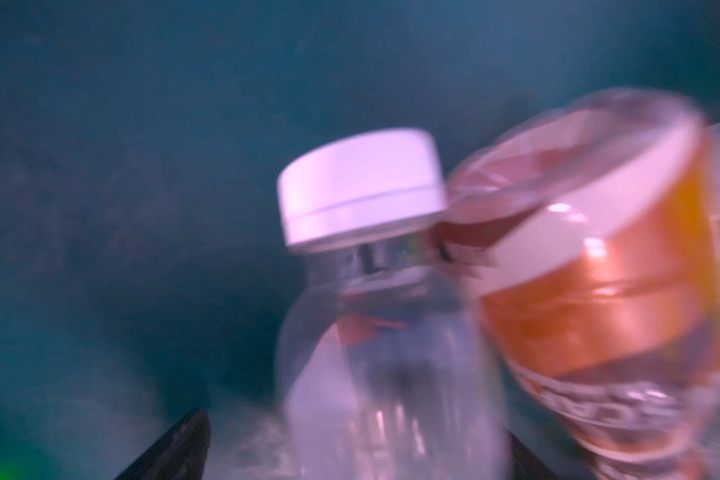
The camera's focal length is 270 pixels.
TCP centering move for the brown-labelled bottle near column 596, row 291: 6 centimeters to the right and 6 centimeters up
